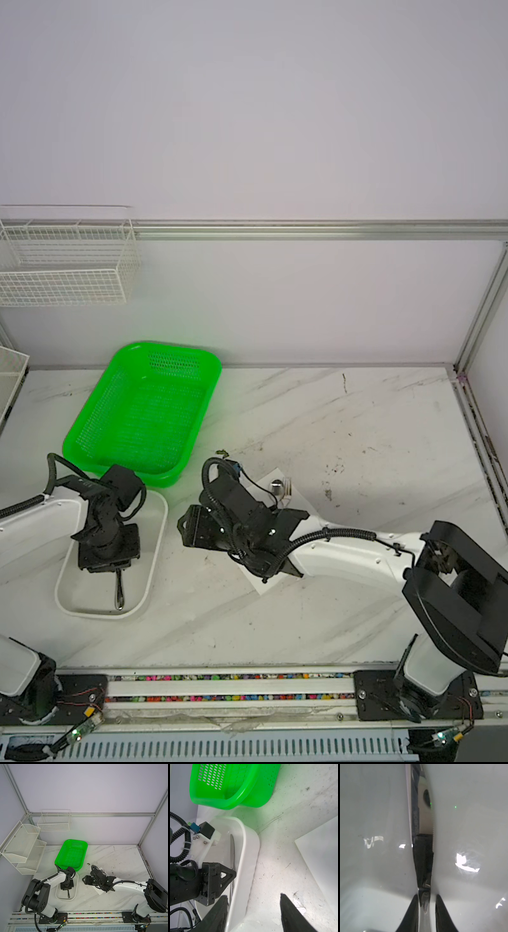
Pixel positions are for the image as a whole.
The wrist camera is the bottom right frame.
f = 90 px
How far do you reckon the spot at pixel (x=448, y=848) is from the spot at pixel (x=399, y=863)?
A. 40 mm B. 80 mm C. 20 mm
A.
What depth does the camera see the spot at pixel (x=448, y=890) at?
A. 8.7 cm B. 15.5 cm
A.
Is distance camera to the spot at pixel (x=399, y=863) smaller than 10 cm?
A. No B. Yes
B.
